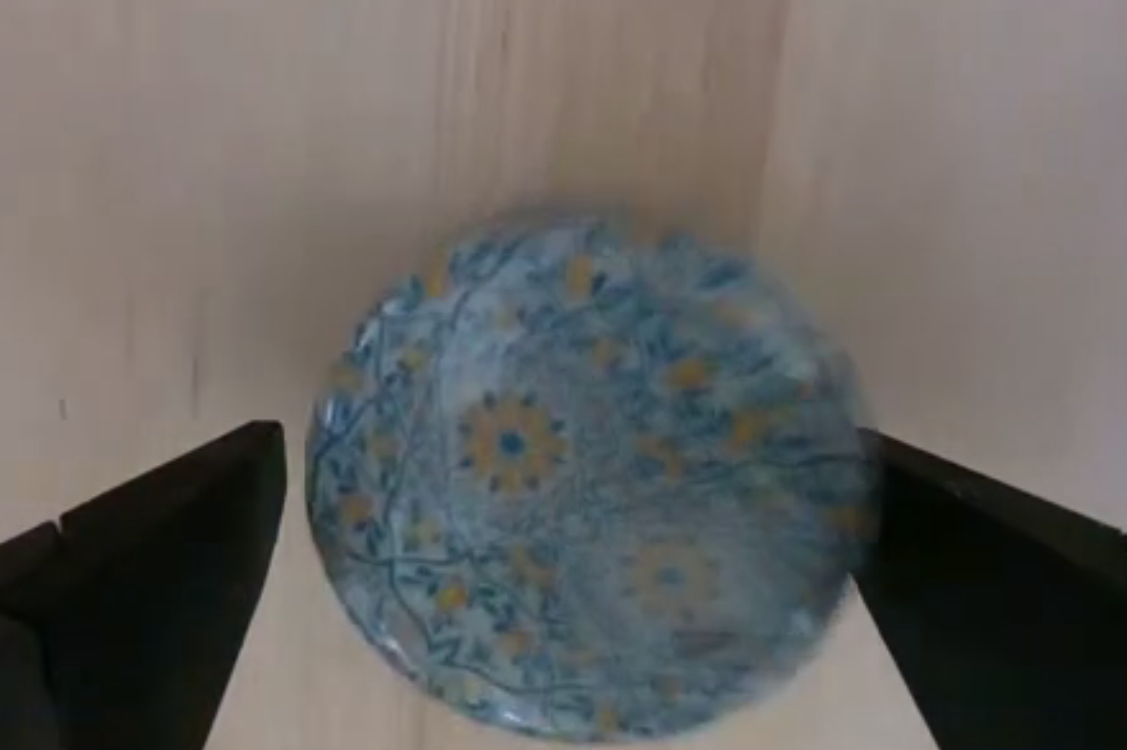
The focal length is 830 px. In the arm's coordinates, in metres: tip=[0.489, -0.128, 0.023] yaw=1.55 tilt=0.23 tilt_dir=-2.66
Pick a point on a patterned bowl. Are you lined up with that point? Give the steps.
Patterned bowl: pixel (595, 482)
Where the gripper would land: (552, 460)
Offset right in the image ≈ 0.005 m
Offset up in the image ≈ 0.002 m
Image right, in the arm's axes = (cos(yaw), sin(yaw)) = (cos(1.55), sin(1.55)) = (0.021, 1.000)
Image up, in the arm's axes = (-sin(yaw), cos(yaw)) = (-1.000, 0.021)
Move = offset right * image right + offset up * image up = 0.005 * (0.021, 1.000) + 0.002 * (-1.000, 0.021) = (-0.002, 0.005) m
Goal = tip + move = (0.489, -0.128) + (-0.002, 0.005) = (0.487, -0.123) m
Distance to move = sqrt((-0.002)^2 + 0.005^2) = 0.005 m
Lined up (within 0.02 m)? 0.005 < 0.02, so yes
